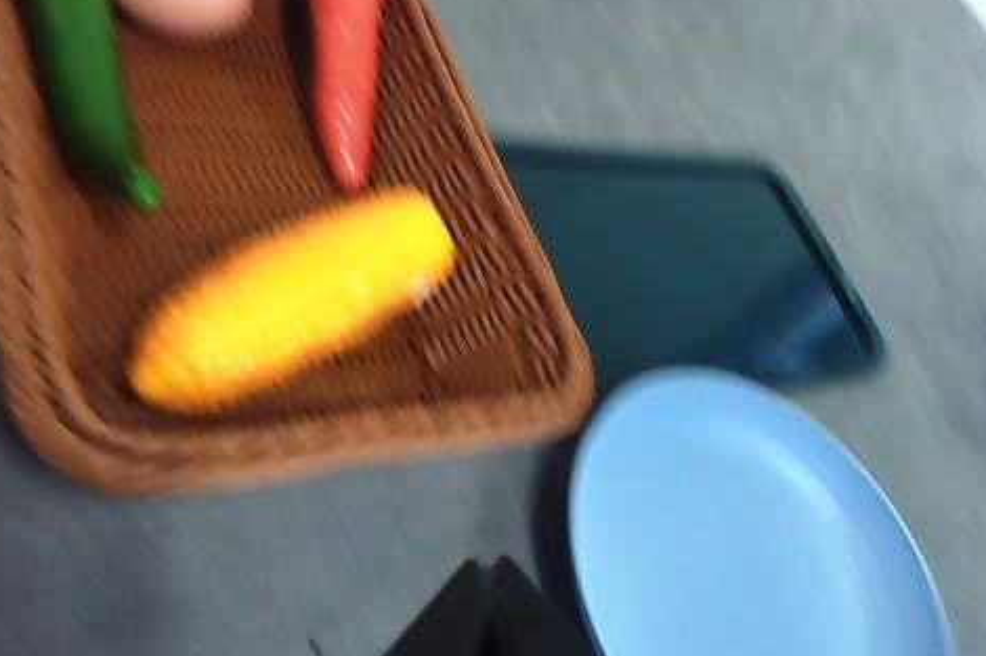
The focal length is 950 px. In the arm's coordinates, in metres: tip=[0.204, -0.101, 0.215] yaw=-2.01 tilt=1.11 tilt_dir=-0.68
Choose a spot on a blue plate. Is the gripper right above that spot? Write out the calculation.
Blue plate: at (760, 598)
Where the gripper would land: below the image
Error right in the image ≈ 0.229 m
Error up in the image ≈ 0.133 m
Image right, in the arm's axes = (cos(yaw), sin(yaw)) = (cos(-2.01), sin(-2.01)) = (-0.425, -0.905)
Image up, in the arm's axes = (-sin(yaw), cos(yaw)) = (0.905, -0.425)
Move = error right · image right + error up · image up = 0.229 · (-0.425, -0.905) + 0.133 · (0.905, -0.425) = (0.023, -0.264) m
Target = tip + move = (0.204, -0.101) + (0.023, -0.264) = (0.227, -0.365) m
Length of the move = √(0.023² + (-0.264)²) = 0.265 m
Lined up (within 0.02 m)? 0.265 ≥ 0.02, so no
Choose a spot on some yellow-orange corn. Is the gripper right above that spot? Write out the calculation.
Yellow-orange corn: at (288, 296)
Where the gripper would land: below the image
Error right in the image ≈ -0.010 m
Error up in the image ≈ 0.163 m
Image right, in the arm's axes = (cos(yaw), sin(yaw)) = (cos(-2.01), sin(-2.01)) = (-0.425, -0.905)
Image up, in the arm's axes = (-sin(yaw), cos(yaw)) = (0.905, -0.425)
Move = error right · image right + error up · image up = -0.010 · (-0.425, -0.905) + 0.163 · (0.905, -0.425) = (0.152, -0.060) m
Target = tip + move = (0.204, -0.101) + (0.152, -0.060) = (0.356, -0.161) m
Length of the move = √(0.152² + (-0.060)²) = 0.163 m
Lined up (within 0.02 m)? 0.163 ≥ 0.02, so no
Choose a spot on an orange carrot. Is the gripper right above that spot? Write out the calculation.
Orange carrot: at (345, 9)
Where the gripper would land: below the image
Error right in the image ≈ -0.010 m
Error up in the image ≈ 0.321 m
Image right, in the arm's axes = (cos(yaw), sin(yaw)) = (cos(-2.01), sin(-2.01)) = (-0.425, -0.905)
Image up, in the arm's axes = (-sin(yaw), cos(yaw)) = (0.905, -0.425)
Move = error right · image right + error up · image up = -0.010 · (-0.425, -0.905) + 0.321 · (0.905, -0.425) = (0.295, -0.127) m
Target = tip + move = (0.204, -0.101) + (0.295, -0.127) = (0.499, -0.228) m
Length of the move = √(0.295² + (-0.127)²) = 0.321 m
Lined up (within 0.02 m)? 0.321 ≥ 0.02, so no
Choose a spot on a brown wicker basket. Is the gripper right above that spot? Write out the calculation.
Brown wicker basket: at (53, 436)
Where the gripper would land: below the image
Error right in the image ≈ -0.063 m
Error up in the image ≈ 0.085 m
Image right, in the arm's axes = (cos(yaw), sin(yaw)) = (cos(-2.01), sin(-2.01)) = (-0.425, -0.905)
Image up, in the arm's axes = (-sin(yaw), cos(yaw)) = (0.905, -0.425)
Move = error right · image right + error up · image up = -0.063 · (-0.425, -0.905) + 0.085 · (0.905, -0.425) = (0.104, 0.021) m
Target = tip + move = (0.204, -0.101) + (0.104, 0.021) = (0.308, -0.080) m
Length of the move = √(0.104² + 0.021²) = 0.106 m
Lined up (within 0.02 m)? 0.106 ≥ 0.02, so no
